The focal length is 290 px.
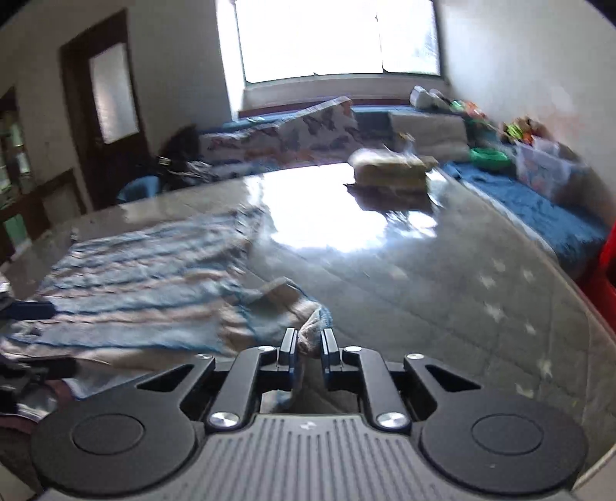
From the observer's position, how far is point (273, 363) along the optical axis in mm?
97

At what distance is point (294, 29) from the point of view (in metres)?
2.092

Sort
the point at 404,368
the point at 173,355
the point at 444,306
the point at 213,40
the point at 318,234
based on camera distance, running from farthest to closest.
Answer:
the point at 213,40
the point at 318,234
the point at 444,306
the point at 173,355
the point at 404,368

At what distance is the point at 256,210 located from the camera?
45.6cm

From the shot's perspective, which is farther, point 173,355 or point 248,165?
point 248,165

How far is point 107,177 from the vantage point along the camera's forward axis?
2.232 m

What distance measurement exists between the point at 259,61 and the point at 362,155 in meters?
2.555

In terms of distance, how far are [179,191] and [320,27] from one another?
8.615 feet

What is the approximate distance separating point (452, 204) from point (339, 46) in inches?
107.41

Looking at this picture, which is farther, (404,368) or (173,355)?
(173,355)

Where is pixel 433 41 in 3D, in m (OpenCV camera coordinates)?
(1.318, -2.363, 2.096)

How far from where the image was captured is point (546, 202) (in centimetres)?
106.9

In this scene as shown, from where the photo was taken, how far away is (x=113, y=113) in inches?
80.61

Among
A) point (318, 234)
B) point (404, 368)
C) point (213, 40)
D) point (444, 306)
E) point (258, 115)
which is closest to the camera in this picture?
point (404, 368)

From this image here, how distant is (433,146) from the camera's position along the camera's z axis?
1.749 m

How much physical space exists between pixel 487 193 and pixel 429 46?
2.170m

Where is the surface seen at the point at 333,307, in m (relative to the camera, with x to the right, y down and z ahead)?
(0.023, 0.038, 0.259)

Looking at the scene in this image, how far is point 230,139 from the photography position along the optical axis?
5.939 ft

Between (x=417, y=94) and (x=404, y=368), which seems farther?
(x=417, y=94)

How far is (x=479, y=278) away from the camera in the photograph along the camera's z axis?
26.5cm

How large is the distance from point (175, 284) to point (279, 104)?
2335 mm

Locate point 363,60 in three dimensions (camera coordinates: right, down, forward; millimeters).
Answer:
(553, -2051, 2278)

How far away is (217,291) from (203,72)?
2192 millimetres
